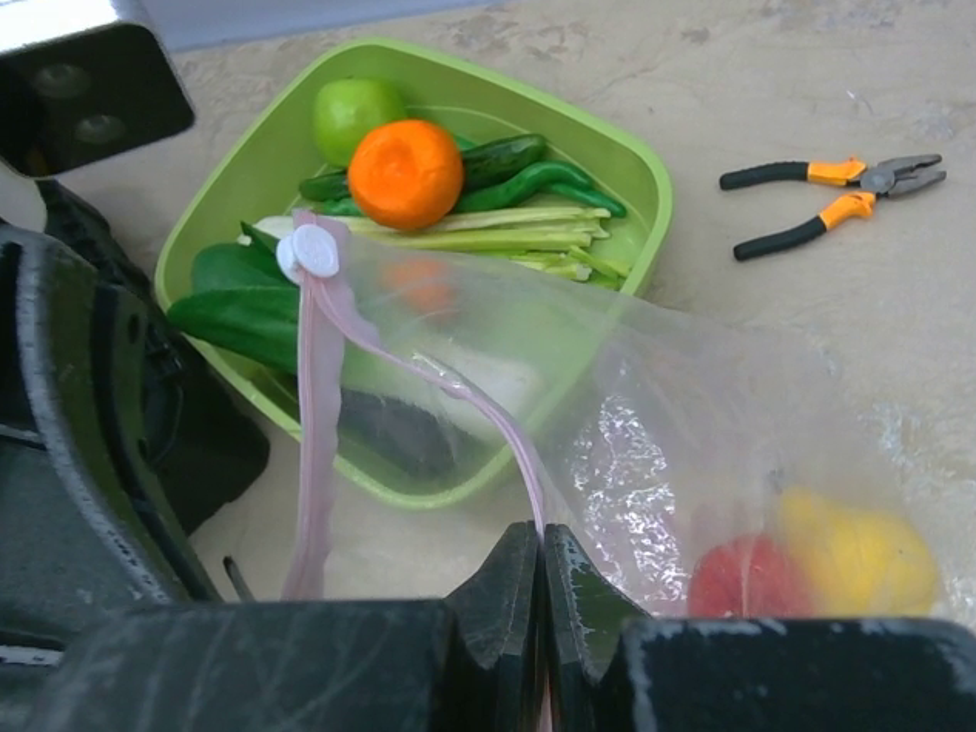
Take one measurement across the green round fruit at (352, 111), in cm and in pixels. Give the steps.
True size ≈ 7.5 cm
Endpoints: (314, 142), (388, 83)
Size in pixels = √((388 − 314)² + (142 − 83)²) = 95 px
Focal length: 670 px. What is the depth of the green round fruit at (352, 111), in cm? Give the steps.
Distance from the camera = focal length × true size ÷ size in pixels = 670 × 7.5 ÷ 95 = 52.9 cm
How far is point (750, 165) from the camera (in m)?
0.49
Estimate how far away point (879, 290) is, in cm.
42.9
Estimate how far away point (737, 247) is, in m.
0.46
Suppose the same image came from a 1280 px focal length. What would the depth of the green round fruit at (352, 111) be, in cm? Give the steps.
Distance from the camera = focal length × true size ÷ size in pixels = 1280 × 7.5 ÷ 95 = 101.1 cm
